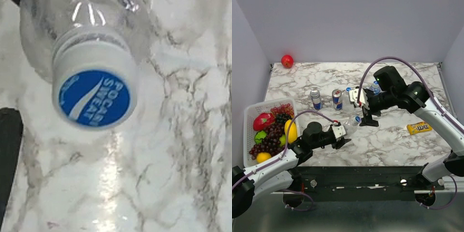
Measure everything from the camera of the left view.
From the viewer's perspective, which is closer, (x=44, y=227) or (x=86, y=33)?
(x=86, y=33)

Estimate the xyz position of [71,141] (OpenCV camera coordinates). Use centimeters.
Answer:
(-4.2, 2.4, 44.3)

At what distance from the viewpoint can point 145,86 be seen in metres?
0.446

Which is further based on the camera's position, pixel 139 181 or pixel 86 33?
pixel 139 181

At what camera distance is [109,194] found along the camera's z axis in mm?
454

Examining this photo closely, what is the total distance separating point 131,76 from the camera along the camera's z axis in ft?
0.492

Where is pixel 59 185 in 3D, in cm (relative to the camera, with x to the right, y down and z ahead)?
(-5.4, 6.7, 44.7)

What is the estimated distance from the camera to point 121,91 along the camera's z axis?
150 mm

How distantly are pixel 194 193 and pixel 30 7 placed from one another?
1.065 feet

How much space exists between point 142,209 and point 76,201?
0.067 m

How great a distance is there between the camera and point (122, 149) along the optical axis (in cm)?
45.0

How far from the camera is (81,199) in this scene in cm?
45.1

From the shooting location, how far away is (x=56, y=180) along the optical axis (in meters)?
0.446

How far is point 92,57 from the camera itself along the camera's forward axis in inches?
5.81

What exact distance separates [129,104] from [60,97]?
2.3 centimetres

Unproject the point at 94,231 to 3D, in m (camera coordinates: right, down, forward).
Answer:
(-0.020, 0.113, 0.456)

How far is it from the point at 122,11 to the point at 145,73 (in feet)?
0.857

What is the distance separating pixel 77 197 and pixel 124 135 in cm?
7.5

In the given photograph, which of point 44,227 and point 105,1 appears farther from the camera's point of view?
point 44,227

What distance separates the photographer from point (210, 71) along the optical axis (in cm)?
45.2

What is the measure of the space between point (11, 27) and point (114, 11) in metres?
0.266
